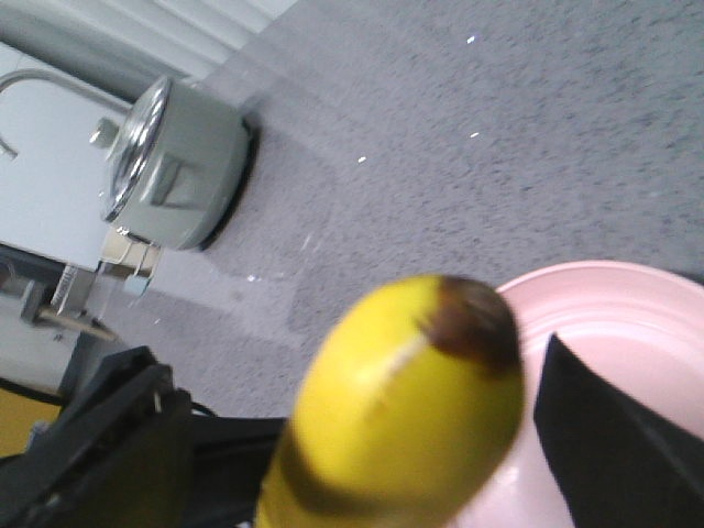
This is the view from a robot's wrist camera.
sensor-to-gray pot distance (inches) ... 28.9
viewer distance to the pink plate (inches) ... 9.5
